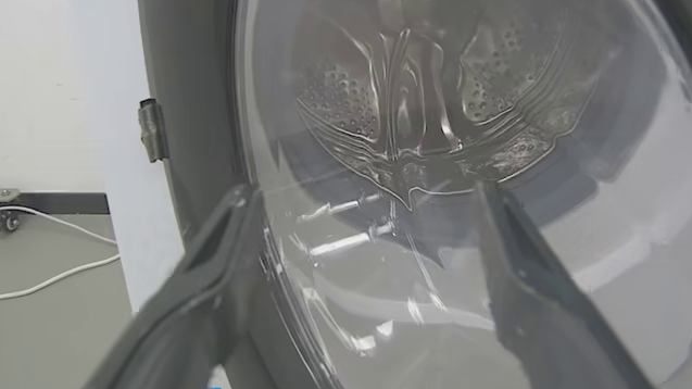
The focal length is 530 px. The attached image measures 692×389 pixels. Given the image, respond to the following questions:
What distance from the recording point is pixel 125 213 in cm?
48.5

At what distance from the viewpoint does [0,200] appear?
1.142 metres

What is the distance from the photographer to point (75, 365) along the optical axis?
820mm

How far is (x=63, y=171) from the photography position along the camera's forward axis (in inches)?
45.09

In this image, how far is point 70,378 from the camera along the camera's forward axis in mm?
795

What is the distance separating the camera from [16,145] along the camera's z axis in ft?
3.661

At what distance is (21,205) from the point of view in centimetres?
117.0

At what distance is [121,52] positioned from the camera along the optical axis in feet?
1.355

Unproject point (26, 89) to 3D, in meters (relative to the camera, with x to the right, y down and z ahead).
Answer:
(-0.619, -0.204, 1.053)

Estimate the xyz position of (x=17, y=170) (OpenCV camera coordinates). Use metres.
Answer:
(-0.685, -0.052, 1.146)

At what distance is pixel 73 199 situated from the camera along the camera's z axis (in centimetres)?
118.0
